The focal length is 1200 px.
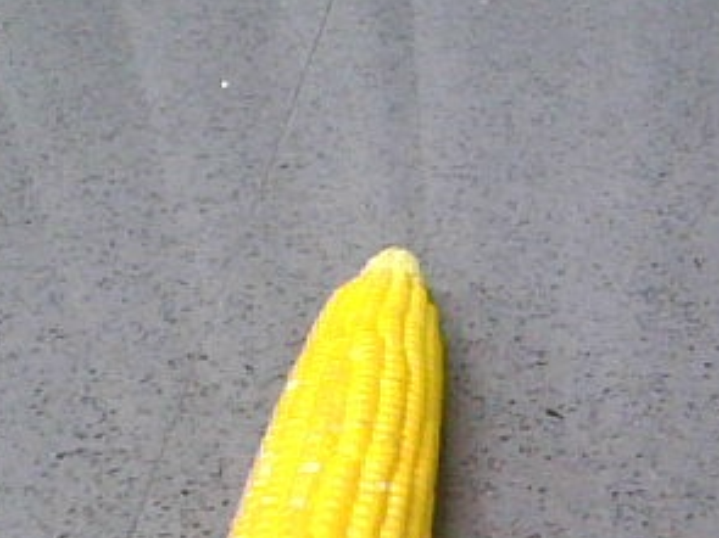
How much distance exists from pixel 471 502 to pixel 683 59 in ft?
0.98

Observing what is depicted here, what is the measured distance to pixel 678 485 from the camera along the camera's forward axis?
0.35 m

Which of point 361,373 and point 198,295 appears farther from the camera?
point 198,295

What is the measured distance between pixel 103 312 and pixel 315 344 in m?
0.12

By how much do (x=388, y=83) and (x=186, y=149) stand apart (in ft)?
0.34

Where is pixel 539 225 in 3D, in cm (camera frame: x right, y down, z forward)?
(7.1, -1.7, 46.7)

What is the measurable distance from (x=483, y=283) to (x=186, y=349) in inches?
4.30

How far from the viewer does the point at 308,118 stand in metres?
0.55

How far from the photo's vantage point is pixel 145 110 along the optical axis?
0.56 metres

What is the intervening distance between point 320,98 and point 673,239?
188mm

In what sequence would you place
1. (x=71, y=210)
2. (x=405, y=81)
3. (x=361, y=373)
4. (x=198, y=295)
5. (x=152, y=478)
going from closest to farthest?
(x=361, y=373), (x=152, y=478), (x=198, y=295), (x=71, y=210), (x=405, y=81)

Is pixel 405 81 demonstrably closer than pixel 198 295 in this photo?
No

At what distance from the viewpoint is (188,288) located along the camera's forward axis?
451 millimetres

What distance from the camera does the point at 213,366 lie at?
41.4 cm

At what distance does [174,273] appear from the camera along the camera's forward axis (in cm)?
45.9

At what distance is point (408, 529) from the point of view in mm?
304

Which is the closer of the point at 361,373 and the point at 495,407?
the point at 361,373

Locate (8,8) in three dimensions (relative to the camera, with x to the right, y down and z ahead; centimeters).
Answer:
(-18.4, -13.7, 66.2)

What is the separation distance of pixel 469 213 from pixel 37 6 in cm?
30.5

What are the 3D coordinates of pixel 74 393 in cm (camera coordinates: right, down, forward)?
(-9.4, 4.2, 40.9)

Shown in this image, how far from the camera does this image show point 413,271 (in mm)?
398

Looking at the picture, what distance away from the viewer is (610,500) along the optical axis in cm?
34.9

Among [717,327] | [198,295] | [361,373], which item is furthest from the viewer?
[198,295]
